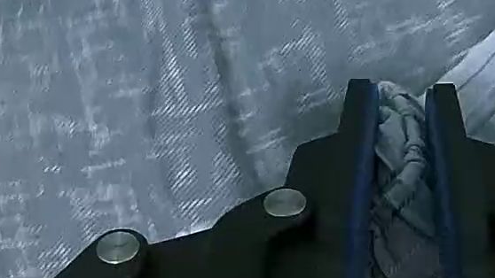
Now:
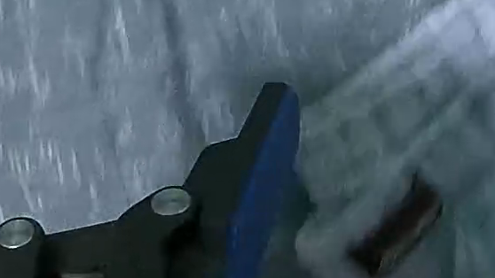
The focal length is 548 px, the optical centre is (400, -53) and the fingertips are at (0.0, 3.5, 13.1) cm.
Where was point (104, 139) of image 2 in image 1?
[160, 181]
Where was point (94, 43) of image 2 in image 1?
[148, 88]
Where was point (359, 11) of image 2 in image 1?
[404, 49]
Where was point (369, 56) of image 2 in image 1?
[415, 90]
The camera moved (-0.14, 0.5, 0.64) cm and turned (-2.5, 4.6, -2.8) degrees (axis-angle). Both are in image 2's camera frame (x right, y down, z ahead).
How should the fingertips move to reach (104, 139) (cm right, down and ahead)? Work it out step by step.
Match in image 1: (160, 181)
Lens distortion: significant, but it mostly cancels in the depth
Corrected for the turn = (160, 181) rotated by (2.5, -4.6, 2.8) degrees = (99, 149)
Disparity in y = 149 - 139 = 10 px
Pixels from centre = 149 - (-53) = 202 px
Depth = (focal length * move down - pixels from centre * move ahead) / disparity = (548 * 0.5 - 202 * 0.64) / 10 = (274 - 129.28) / 10 = 144.72 / 10 = 14.5 cm
Right of the camera ≈ -9.3 cm
Down from the camera ≈ 6.0 cm
Offset = (right, down, depth) - fingertips = (-9.3, 6.0, 14.5) - (0.0, 3.5, 13.1) = (-9.3, 2.5, 1.4) cm
If I closed now, would that point be between the fingertips? no
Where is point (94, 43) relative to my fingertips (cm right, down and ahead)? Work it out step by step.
Match in image 1: (148, 88)
Lens distortion: too large to triangulate
Depth ≈ 15.2 cm
Right of the camera ≈ -9.7 cm
Down from the camera ≈ 3.1 cm
Offset = (right, down, depth) - fingertips = (-9.7, 3.1, 15.2) - (0.0, 3.5, 13.1) = (-9.7, -0.4, 2.1) cm
If I closed now, would that point be between the fingertips? no
